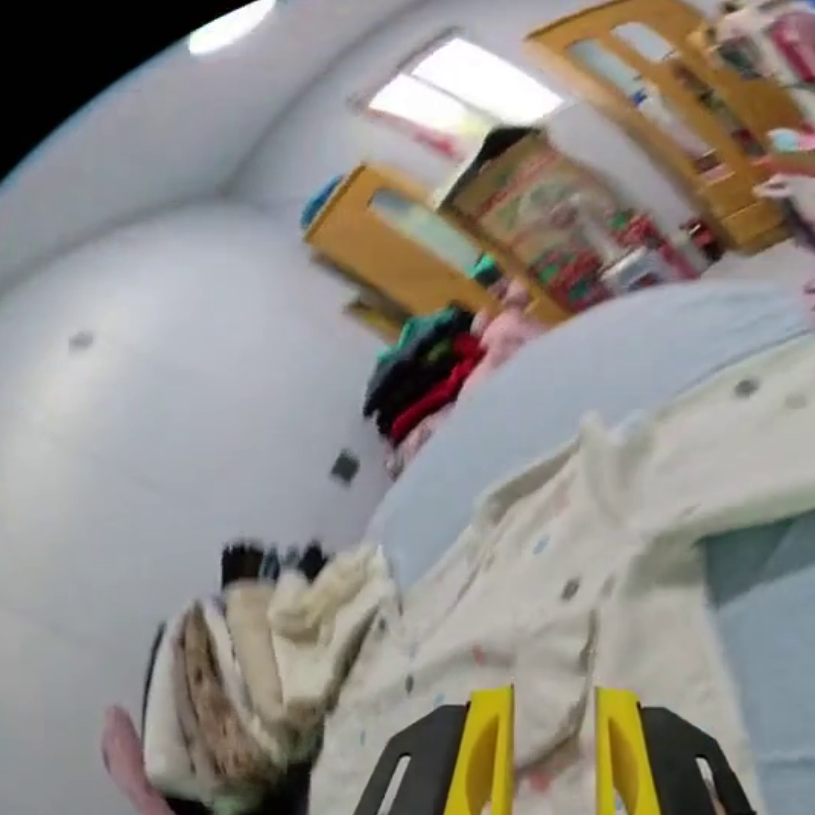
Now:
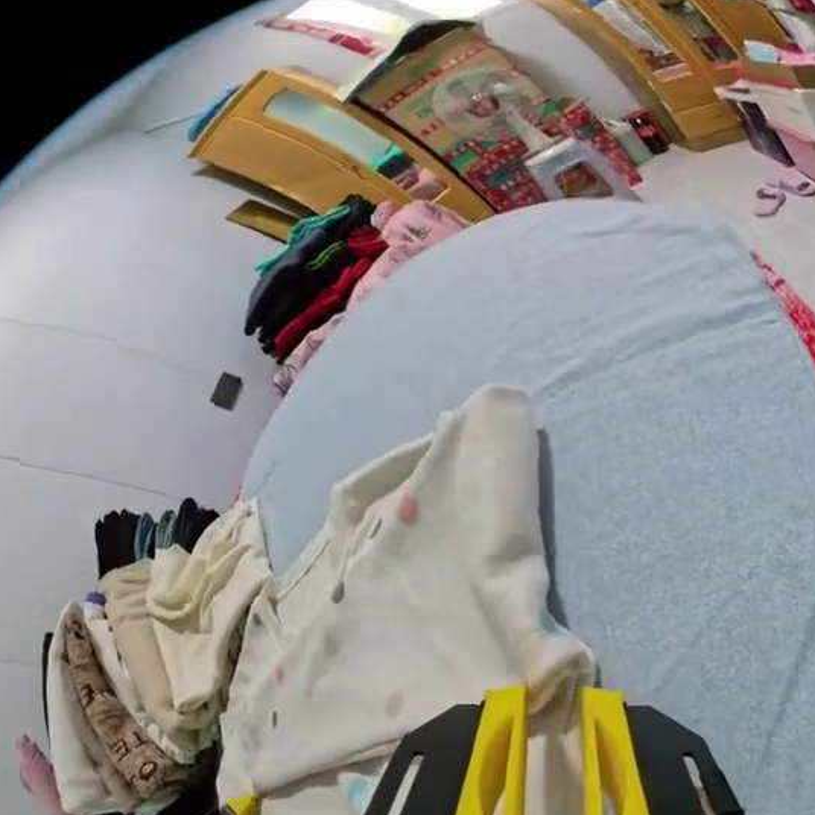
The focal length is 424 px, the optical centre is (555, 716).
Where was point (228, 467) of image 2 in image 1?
[347, 535]
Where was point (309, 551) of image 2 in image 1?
[444, 559]
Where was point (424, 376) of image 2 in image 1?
[551, 422]
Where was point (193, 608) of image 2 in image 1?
[315, 622]
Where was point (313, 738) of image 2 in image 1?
[438, 693]
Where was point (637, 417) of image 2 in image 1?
[731, 410]
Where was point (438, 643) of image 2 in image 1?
[580, 575]
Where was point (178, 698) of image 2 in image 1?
[288, 695]
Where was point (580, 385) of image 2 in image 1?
[685, 401]
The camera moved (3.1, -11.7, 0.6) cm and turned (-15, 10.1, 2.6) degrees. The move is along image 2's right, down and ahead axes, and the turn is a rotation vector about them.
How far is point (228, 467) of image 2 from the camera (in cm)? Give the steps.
In image 1: (347, 535)
Lens distortion: too large to triangulate
Estimated depth ≈ 92.0 cm
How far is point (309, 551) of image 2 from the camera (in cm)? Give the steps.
In image 1: (444, 559)
Lens distortion: too large to triangulate
Estimated depth ≈ 36.8 cm
